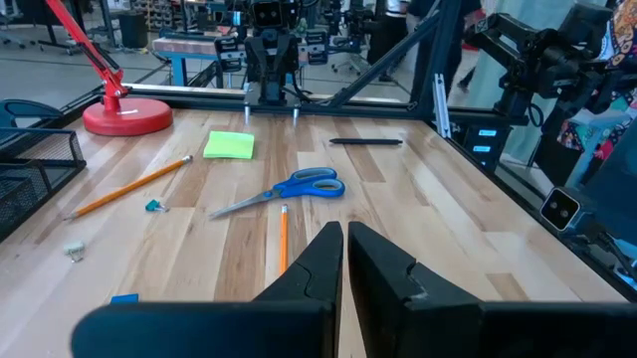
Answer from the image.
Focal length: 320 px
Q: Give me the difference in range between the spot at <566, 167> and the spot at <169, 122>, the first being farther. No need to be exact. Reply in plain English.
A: Looks like 1.61 m.
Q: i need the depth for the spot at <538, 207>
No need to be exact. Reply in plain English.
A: 0.47 m from the camera.
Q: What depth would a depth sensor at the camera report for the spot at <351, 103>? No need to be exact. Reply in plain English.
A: Close to 0.78 m.
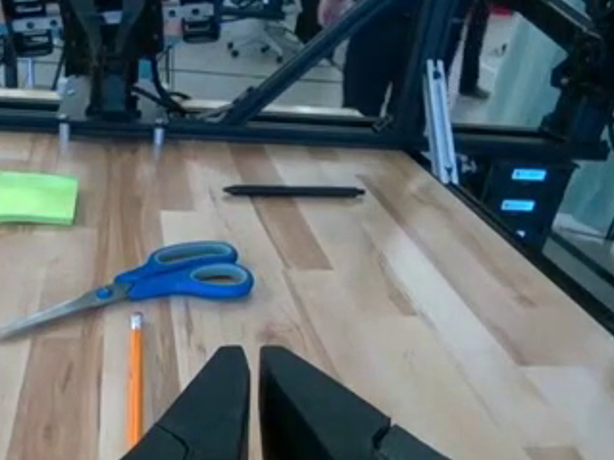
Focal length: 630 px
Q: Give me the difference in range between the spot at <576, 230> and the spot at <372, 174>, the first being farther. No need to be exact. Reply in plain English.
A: Looks like 2.35 m.
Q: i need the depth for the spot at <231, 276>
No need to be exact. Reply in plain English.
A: 0.45 m from the camera.
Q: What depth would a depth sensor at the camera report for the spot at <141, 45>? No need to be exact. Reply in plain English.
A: Close to 0.55 m.
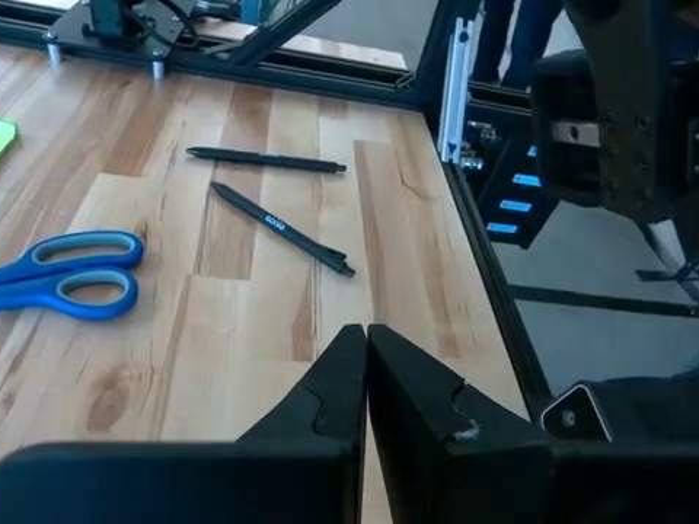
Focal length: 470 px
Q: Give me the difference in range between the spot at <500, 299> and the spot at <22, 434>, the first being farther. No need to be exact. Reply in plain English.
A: Looks like 0.15 m.
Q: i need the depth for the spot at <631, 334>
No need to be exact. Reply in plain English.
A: 1.62 m from the camera.
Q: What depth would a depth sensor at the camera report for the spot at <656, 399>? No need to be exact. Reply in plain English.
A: Close to 0.26 m.
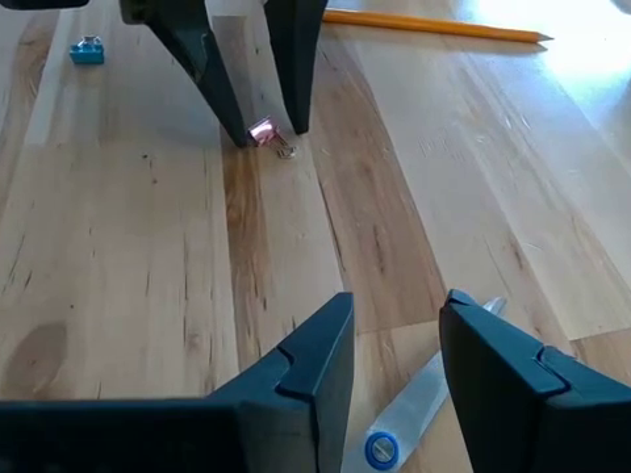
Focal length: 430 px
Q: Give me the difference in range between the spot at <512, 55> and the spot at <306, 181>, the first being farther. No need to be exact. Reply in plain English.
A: Looks like 0.08 m.
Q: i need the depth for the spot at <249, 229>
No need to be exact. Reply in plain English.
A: 0.19 m from the camera.
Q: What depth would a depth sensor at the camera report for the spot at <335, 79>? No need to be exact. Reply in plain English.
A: Close to 0.26 m.
